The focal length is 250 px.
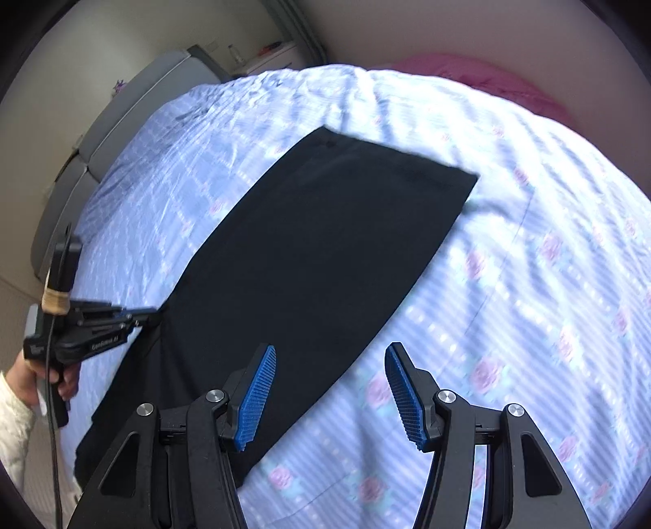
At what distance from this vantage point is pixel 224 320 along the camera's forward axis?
8.09 inches

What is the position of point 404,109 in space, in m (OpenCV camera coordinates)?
(0.091, -0.203, 0.239)

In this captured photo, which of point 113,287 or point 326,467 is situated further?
point 113,287

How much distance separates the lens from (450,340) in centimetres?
13.8

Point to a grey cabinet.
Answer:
[134,106]

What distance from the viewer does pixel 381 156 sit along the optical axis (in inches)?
8.43

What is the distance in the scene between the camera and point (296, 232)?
0.211 m

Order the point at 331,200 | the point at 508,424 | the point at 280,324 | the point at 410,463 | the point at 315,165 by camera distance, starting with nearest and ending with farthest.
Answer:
the point at 508,424 → the point at 410,463 → the point at 280,324 → the point at 331,200 → the point at 315,165

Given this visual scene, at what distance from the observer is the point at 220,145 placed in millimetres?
375

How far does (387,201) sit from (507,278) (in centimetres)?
11.0

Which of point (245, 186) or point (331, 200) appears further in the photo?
point (245, 186)

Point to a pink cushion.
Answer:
(488, 77)

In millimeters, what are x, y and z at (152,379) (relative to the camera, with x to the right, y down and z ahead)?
(-190, 108, 205)

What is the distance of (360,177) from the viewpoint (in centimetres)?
21.0

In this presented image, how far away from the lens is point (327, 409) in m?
0.149

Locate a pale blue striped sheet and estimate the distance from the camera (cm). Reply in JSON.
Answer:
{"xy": [529, 244], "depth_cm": 13.6}

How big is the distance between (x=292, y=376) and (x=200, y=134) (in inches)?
23.84

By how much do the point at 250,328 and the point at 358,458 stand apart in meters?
0.127

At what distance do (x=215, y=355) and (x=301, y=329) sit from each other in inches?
3.39

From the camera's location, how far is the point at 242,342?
189 millimetres
